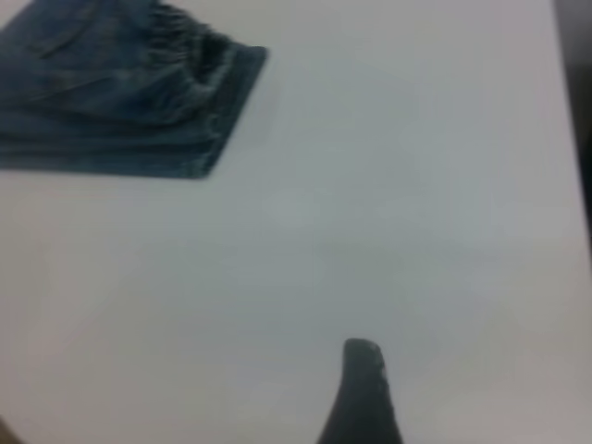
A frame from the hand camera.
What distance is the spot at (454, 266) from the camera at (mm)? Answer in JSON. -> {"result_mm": 449}
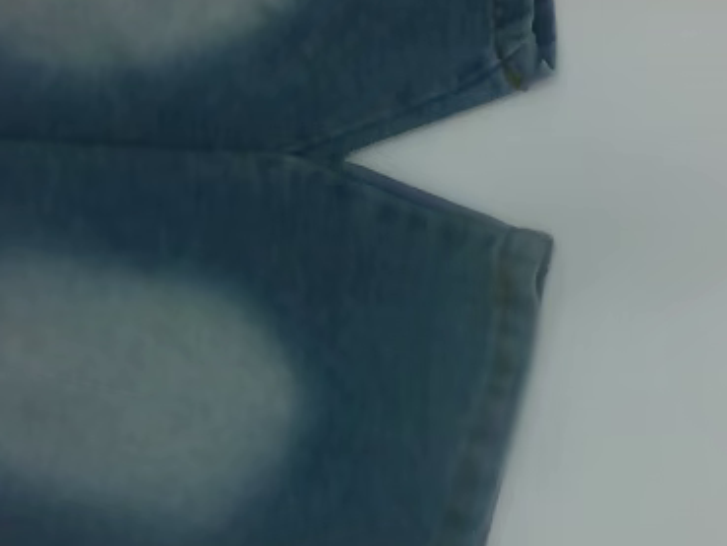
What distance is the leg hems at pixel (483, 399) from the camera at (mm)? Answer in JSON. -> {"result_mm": 439}
